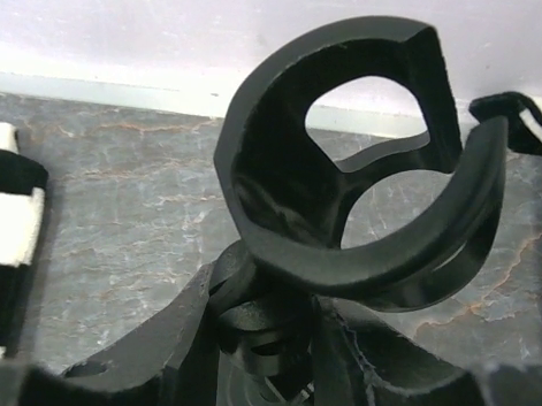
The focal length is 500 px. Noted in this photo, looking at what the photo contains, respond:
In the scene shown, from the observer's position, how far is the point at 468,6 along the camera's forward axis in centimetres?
30.4

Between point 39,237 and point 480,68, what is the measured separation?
1.087 ft

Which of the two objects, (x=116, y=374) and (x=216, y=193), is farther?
(x=216, y=193)

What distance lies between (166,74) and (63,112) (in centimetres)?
8.8

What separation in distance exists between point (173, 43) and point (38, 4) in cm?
10.0

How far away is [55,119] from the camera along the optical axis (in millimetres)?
397

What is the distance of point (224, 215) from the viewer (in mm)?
353

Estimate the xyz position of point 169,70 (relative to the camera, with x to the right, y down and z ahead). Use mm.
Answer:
(-81, -105, 400)

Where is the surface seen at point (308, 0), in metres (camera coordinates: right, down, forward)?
(0.024, -0.129, 0.321)

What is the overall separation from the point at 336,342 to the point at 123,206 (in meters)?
0.297

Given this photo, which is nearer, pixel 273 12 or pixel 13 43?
pixel 273 12

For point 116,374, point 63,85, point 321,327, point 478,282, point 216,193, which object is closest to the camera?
point 116,374

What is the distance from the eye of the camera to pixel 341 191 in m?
0.131

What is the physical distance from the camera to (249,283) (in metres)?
0.112

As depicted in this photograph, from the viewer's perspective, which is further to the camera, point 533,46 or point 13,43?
point 13,43

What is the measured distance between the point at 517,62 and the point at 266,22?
0.563ft

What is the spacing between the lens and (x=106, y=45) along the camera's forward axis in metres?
0.390

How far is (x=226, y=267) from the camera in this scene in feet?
0.404

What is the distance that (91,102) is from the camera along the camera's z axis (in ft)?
1.325

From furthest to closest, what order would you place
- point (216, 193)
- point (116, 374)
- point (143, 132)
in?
point (143, 132) → point (216, 193) → point (116, 374)

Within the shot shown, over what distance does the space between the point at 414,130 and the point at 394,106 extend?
0.025 metres

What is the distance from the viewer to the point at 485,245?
10.1cm

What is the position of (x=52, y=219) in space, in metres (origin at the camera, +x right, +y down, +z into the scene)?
(-0.158, 0.012, 0.359)
